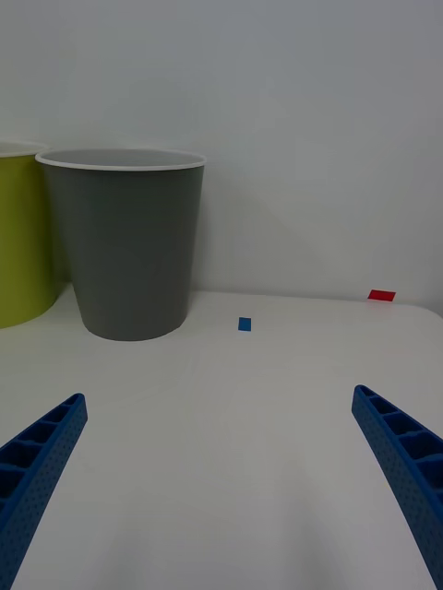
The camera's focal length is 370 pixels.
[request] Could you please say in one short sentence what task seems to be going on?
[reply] The open gripper seems to be getting ready to handle something on the white table, perhaps to sort items into the bins.
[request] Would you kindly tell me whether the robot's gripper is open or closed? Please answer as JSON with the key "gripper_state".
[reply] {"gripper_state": "open"}
[request] distance camera the gray bin at 133,249
No need to be exact.
[reply] 17in.
[request] How far away from the viewer does the spot at pixel 249,420 sit? No need to be exact.
[reply] 15in.
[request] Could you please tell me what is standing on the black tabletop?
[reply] The tabletop is actually white; two bins stand on it.
